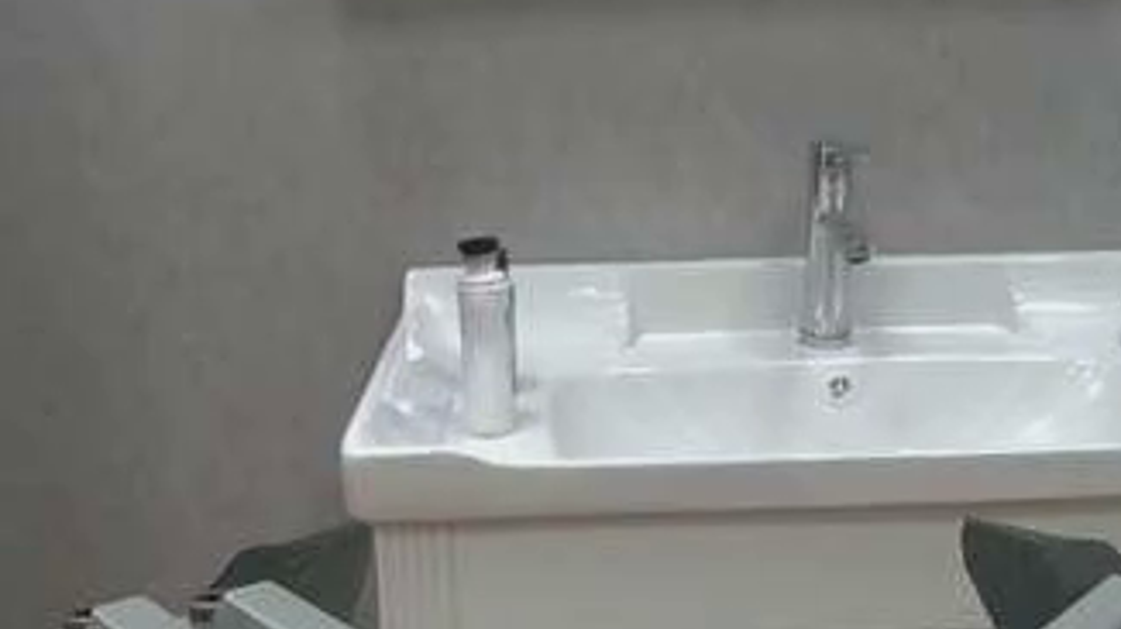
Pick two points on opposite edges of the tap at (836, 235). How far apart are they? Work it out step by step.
Actual size ≈ 18.7 cm
Edges: (830, 346), (842, 147)
Size in pixels = √((842 − 830)² + (346 − 147)²) = 199 px
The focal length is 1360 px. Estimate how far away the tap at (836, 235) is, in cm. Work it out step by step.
Depth = focal length × actual size / size in pixels = 1360 × 18.7 / 199 = 127.8 cm
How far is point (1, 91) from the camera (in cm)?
126.0
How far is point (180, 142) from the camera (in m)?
1.275
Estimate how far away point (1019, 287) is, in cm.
130.3
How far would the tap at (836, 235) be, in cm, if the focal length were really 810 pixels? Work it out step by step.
Depth = focal length × actual size / size in pixels = 810 × 18.7 / 199 = 76.1 cm
